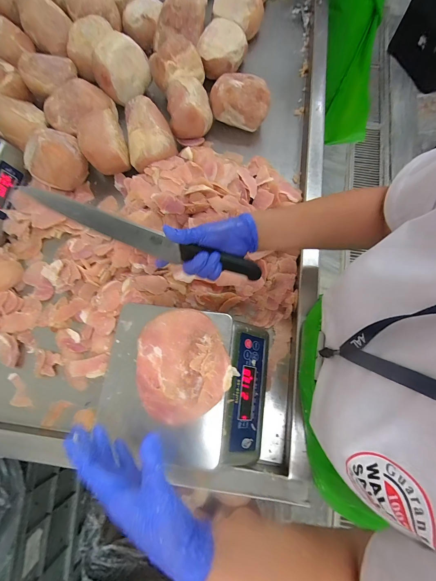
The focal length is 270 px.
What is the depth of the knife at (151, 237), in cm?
40.5
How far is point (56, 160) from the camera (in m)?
0.533
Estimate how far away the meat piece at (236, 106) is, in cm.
63.0
